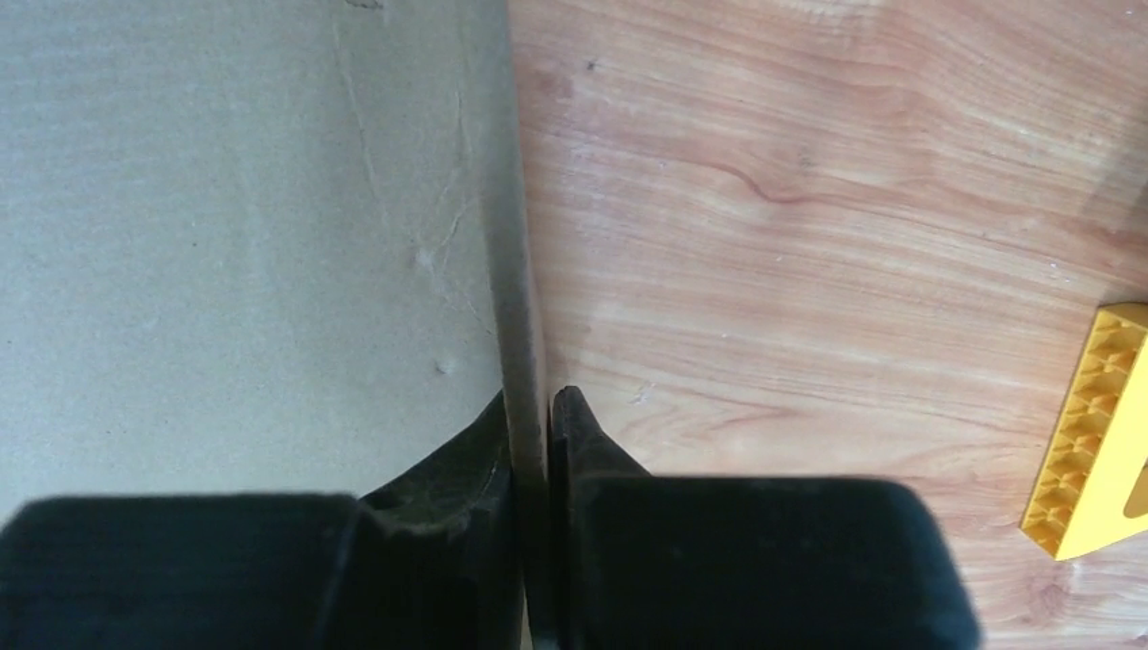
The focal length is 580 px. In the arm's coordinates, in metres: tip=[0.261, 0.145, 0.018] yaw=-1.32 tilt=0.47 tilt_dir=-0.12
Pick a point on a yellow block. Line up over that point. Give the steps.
Yellow block: at (1086, 511)
Going straight down, the gripper lands at: (542, 380)
Error right in the image ≈ 0.183 m
Error up in the image ≈ -0.063 m
Image right, in the arm's axes = (cos(yaw), sin(yaw)) = (cos(-1.32), sin(-1.32)) = (0.248, -0.969)
Image up, in the arm's axes = (-sin(yaw), cos(yaw)) = (0.969, 0.248)
Move = error right · image right + error up · image up = 0.183 · (0.248, -0.969) + (-0.063) · (0.969, 0.248) = (-0.016, -0.193) m
Goal = tip + move = (0.261, 0.145) + (-0.016, -0.193) = (0.245, -0.048) m
Distance to move = √((-0.016)² + (-0.193)²) = 0.194 m
Lined up already (within 0.02 m)? 0.194 ≥ 0.02, so no
